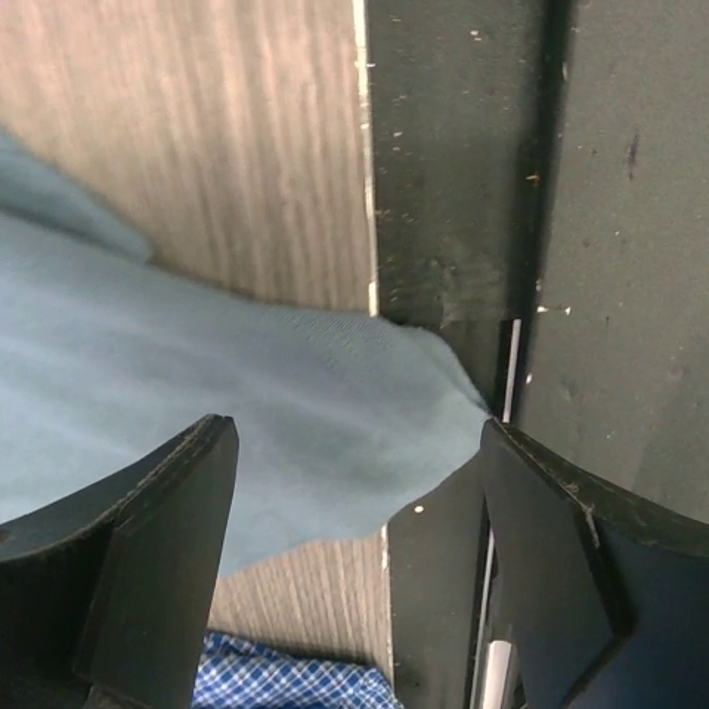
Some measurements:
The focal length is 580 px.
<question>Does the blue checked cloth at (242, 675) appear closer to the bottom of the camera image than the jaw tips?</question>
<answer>yes</answer>
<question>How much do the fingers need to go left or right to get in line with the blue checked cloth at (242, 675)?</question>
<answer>left by 4.8 cm</answer>
